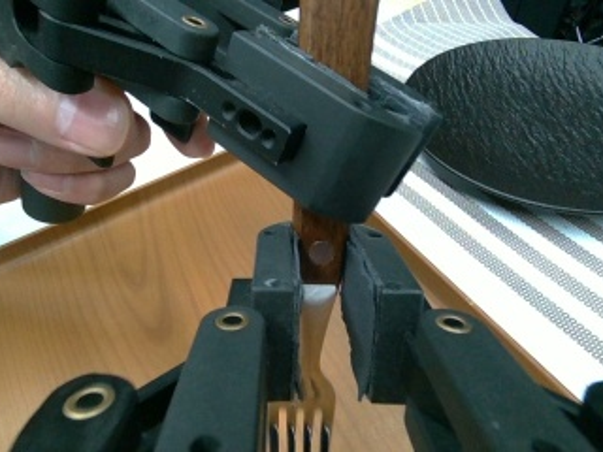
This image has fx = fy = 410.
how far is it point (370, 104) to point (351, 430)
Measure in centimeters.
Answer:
15.7cm.
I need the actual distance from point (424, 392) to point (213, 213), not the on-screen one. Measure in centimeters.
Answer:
22.8cm.
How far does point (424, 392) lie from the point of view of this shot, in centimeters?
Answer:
6.6cm.
